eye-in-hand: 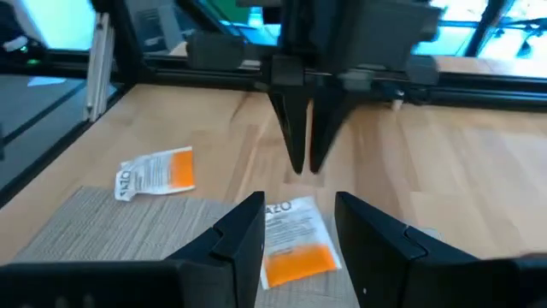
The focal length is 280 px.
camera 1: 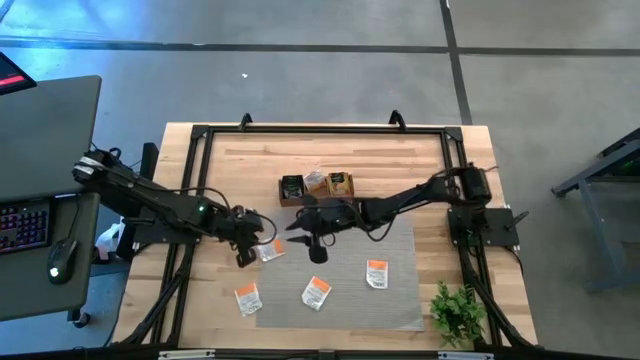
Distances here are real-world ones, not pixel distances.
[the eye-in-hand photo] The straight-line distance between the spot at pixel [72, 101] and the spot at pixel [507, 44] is 141.5 inches.
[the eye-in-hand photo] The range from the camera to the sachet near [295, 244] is 9.5 inches.
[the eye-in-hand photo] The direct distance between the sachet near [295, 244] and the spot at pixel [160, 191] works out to 5.8 inches.
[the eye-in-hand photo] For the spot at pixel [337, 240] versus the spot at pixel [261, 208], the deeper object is the spot at pixel [337, 240].
